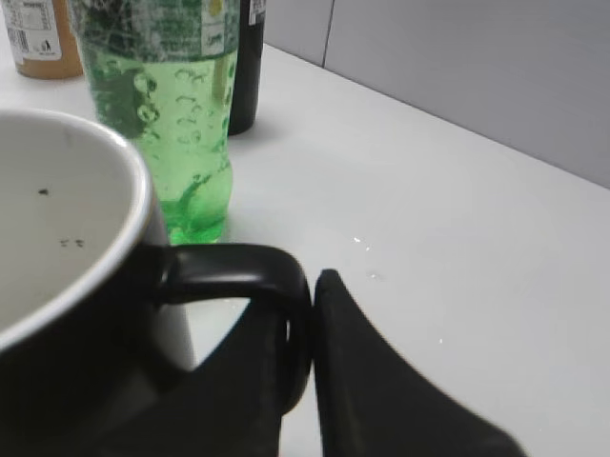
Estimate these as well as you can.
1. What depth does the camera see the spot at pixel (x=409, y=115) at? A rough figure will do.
Approx. 37 centimetres.
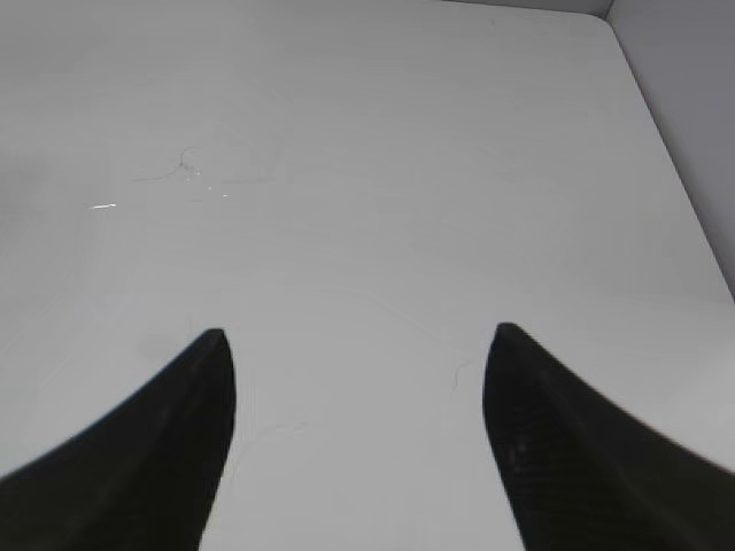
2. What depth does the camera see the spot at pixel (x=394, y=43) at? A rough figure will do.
Approx. 56 centimetres.
